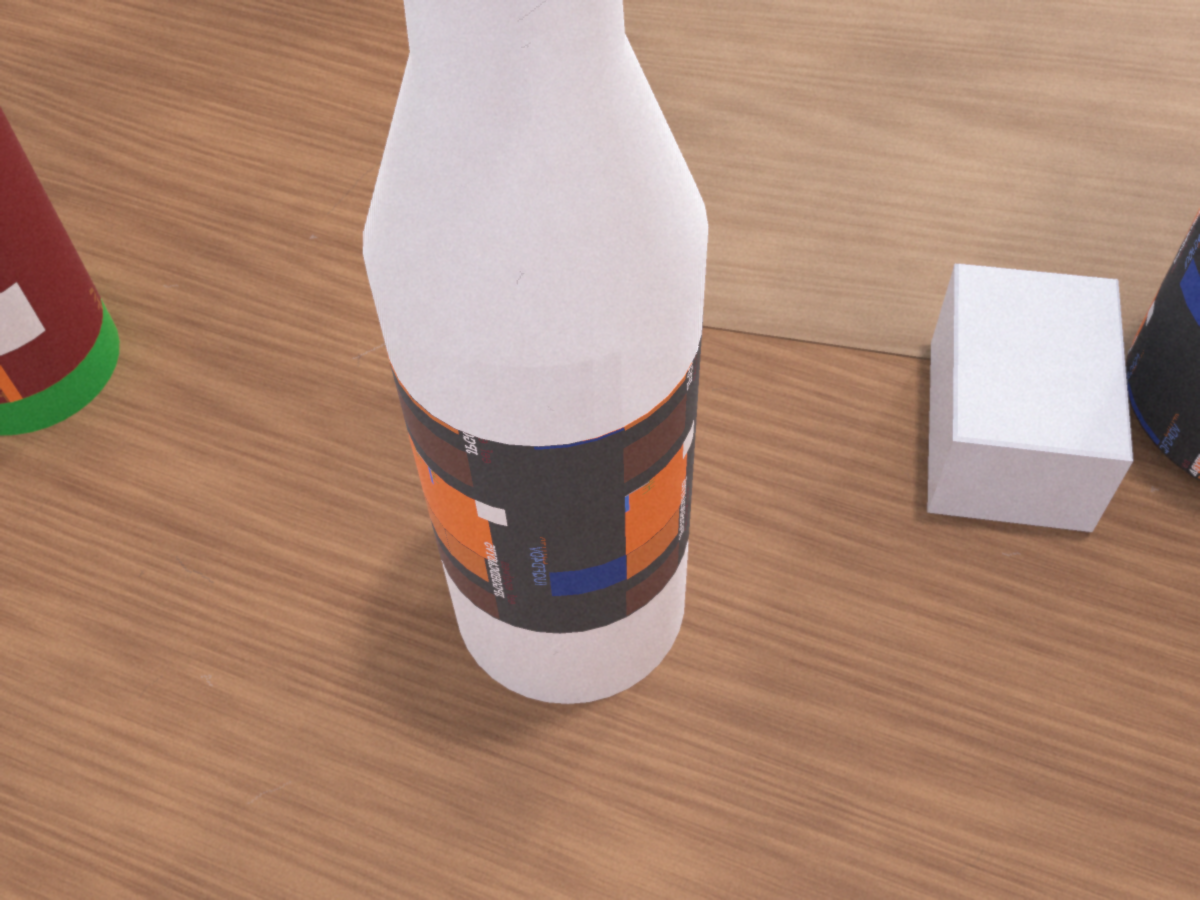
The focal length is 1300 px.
1. Length of the straight line joining the surface at (721,699) and the surface at (1107,34)? No need to be exact.
Best guess: 29 centimeters.
2. Tell me if the surface at (1107,34) is farther away than the block at (1028,398). True or false?
True
3. Judge whether the surface at (1057,749) lies more than 14 centimeters away from the camera. True or false?
True
4. Please tell me the depth of the surface at (1066,259) as seen from the camera. No need to be exact.
That's 40 centimeters.
5. Need to know the nearer one: the surface at (721,699) or the surface at (629,198).
Pretty sure it's the surface at (629,198).
